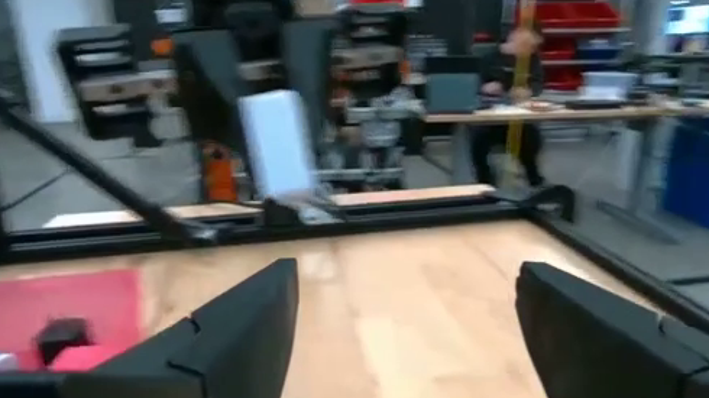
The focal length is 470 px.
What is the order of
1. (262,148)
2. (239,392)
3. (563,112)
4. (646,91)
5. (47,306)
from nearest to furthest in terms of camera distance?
(239,392), (262,148), (47,306), (563,112), (646,91)

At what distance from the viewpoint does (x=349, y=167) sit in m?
2.329

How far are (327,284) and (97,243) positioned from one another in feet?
1.021

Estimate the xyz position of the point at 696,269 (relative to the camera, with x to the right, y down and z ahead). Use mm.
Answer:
(1631, 338, 2190)

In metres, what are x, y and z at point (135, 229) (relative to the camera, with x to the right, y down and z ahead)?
(-0.300, 0.042, 0.642)

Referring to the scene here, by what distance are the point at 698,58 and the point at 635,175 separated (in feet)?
9.021

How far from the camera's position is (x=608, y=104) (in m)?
2.401

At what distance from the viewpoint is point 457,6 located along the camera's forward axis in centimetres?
435.4

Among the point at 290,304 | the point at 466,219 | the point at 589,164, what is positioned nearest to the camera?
the point at 290,304

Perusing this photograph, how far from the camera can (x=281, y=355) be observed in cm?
9.1

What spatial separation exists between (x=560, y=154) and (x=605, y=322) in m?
4.337

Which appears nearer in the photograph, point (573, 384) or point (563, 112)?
point (573, 384)

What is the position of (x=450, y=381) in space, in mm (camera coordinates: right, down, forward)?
(76, 143, 366)

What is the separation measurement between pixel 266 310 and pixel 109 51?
0.200 meters

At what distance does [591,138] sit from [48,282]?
5.005 meters

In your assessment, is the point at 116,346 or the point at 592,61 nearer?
the point at 116,346

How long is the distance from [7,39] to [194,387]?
526.9cm

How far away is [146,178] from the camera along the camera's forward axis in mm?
3312

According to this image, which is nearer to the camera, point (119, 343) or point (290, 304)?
point (290, 304)

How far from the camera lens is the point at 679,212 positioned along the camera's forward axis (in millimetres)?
2809

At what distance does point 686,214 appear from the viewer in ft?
9.054

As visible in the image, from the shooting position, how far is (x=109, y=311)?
0.410 metres

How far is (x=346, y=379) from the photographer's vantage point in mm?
372
